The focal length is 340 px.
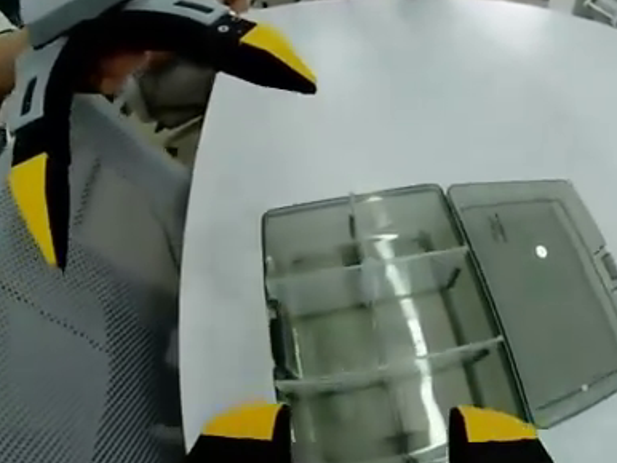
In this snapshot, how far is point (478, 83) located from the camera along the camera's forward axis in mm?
350

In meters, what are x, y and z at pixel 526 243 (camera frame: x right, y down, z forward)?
(0.144, 0.006, 0.191)

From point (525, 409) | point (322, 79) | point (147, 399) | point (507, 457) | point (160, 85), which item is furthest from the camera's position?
point (160, 85)

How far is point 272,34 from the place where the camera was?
163 millimetres

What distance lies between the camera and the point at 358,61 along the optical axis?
405 millimetres

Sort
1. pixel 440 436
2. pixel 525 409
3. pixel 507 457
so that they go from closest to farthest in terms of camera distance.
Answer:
pixel 507 457 → pixel 525 409 → pixel 440 436

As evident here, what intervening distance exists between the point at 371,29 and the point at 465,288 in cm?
46.5

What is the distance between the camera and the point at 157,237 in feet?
0.912

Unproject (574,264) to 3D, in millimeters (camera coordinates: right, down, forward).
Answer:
(178, 19, 176)

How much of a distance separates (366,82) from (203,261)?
0.895ft

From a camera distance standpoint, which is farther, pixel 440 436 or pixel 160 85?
pixel 160 85

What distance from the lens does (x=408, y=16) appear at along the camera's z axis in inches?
19.86

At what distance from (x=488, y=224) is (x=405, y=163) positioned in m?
0.104

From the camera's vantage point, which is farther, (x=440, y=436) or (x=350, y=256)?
(x=350, y=256)

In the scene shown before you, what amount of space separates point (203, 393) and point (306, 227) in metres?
0.130

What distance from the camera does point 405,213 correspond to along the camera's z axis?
0.723 feet

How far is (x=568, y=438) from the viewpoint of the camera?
0.134 metres

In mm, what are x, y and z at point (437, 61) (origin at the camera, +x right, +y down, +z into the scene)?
(162, -234, 391)

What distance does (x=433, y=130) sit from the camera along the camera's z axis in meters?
0.306

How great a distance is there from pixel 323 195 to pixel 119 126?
19.4 centimetres

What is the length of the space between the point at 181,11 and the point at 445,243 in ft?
0.724

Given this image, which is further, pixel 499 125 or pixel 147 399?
pixel 499 125

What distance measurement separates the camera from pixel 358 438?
16.6cm
